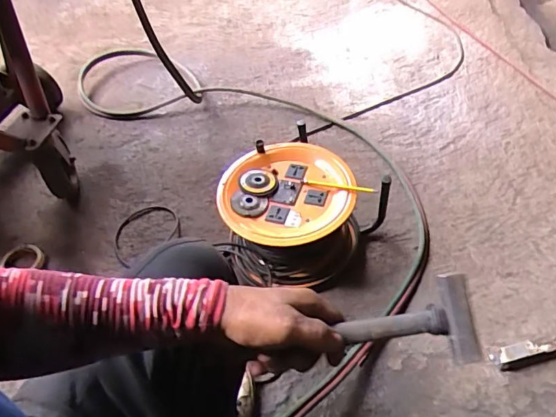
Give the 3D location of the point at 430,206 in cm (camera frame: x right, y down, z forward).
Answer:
(38.1, -0.4, 115.5)

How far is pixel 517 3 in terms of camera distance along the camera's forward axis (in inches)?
69.44

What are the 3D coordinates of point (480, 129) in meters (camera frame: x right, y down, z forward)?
(0.582, -0.225, 1.316)

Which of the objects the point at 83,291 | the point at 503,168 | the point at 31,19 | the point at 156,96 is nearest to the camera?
the point at 83,291

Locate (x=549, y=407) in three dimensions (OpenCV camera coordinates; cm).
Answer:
(48.7, 35.7, 81.8)

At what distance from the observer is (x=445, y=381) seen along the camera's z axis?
87.2 centimetres

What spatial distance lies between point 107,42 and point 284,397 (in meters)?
1.778

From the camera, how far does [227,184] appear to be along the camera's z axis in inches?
40.14

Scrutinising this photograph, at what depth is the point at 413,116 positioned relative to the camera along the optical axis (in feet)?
4.570

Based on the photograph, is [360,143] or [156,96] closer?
[360,143]

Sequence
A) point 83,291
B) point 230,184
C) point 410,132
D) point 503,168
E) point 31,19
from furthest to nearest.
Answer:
1. point 31,19
2. point 410,132
3. point 503,168
4. point 230,184
5. point 83,291

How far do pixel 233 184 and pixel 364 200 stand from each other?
36.0 cm

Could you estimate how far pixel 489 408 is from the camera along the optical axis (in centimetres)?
83.2

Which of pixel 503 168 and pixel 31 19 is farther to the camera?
pixel 31 19

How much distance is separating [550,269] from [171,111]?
1202 mm

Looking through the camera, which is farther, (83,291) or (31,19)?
(31,19)

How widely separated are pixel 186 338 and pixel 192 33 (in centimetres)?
176.1

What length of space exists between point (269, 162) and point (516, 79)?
3.016ft

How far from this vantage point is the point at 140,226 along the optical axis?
123.3cm

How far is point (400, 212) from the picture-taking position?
115.6 cm

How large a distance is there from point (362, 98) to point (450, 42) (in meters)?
0.442

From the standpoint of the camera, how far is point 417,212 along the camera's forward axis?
1143mm

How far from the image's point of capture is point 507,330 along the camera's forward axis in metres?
0.920
